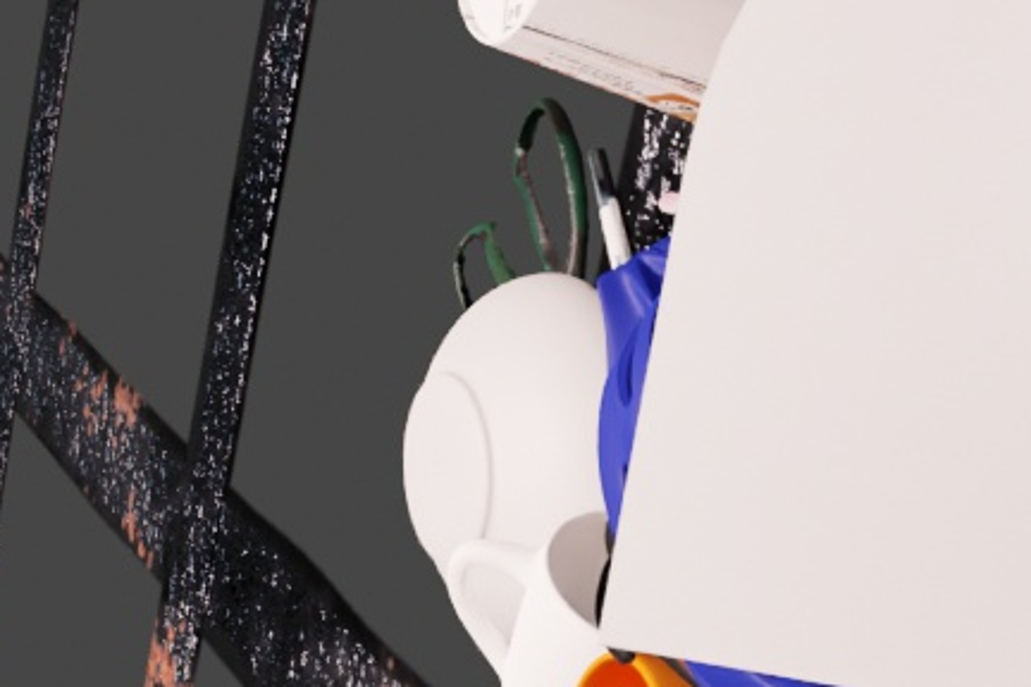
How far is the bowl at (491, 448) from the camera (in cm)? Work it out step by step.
Opposite edges: (531, 273), (521, 551)
Actual size ≈ 12.6 cm
Size in the image = √((531 - 521)² + (551 - 273)²) = 278 px
Focal length ≈ 2190 px
Depth = focal length · actual size / size in the image = 2190 · 12.6 / 278 = 99.3 cm
